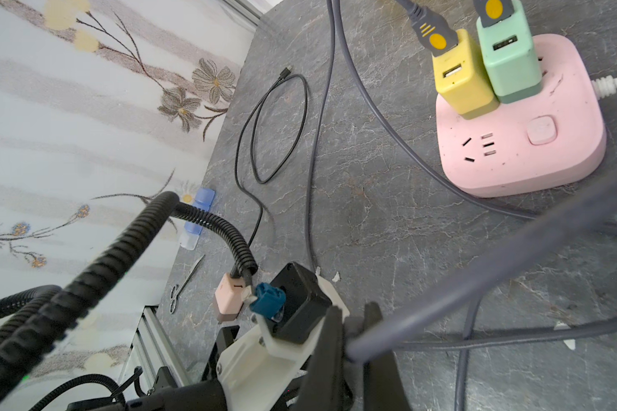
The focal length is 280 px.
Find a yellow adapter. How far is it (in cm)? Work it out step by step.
Pixel: (458, 66)
Edge pixels: (450, 49), (475, 117)
Apparent span = sqrt((475 - 450)^2 + (117 - 49)^2) = 72 px
Actual span ≈ 4.9 cm
Depth = focal length * actual span / apparent span = 280 * 4.9 / 72 = 19.1 cm
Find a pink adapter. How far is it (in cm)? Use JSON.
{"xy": [536, 145], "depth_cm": 17.3}
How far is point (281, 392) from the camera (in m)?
0.18
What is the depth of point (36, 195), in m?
0.53
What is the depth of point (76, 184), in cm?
56.2
